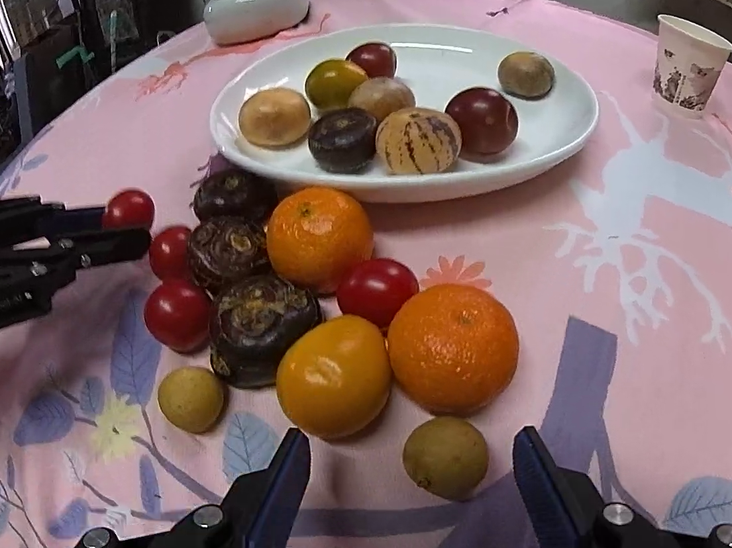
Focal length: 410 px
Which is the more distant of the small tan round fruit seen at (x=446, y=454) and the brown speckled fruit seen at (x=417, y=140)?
The brown speckled fruit is the farther one.

